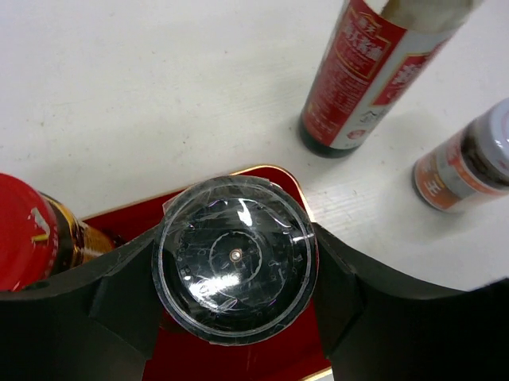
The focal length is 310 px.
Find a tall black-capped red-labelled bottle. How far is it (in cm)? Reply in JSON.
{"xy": [384, 41], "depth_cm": 16.2}
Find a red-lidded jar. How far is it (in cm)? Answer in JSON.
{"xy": [44, 241], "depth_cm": 12.8}
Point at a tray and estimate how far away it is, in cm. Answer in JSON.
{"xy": [290, 356], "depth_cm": 24.0}
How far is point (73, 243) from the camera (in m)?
0.15
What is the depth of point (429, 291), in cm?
6.3
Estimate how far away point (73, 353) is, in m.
0.07
